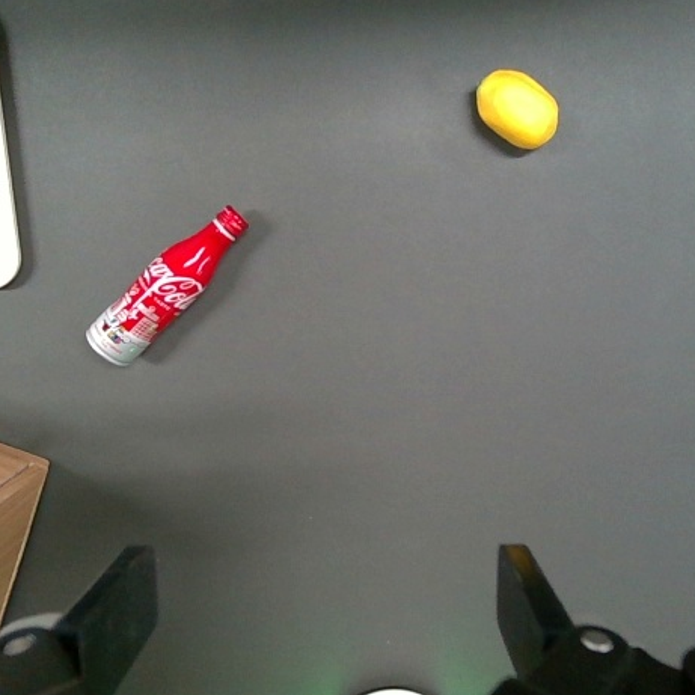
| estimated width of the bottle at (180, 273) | 5.2 centimetres |
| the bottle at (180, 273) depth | 53.6 centimetres |
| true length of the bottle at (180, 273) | 19.2 centimetres |
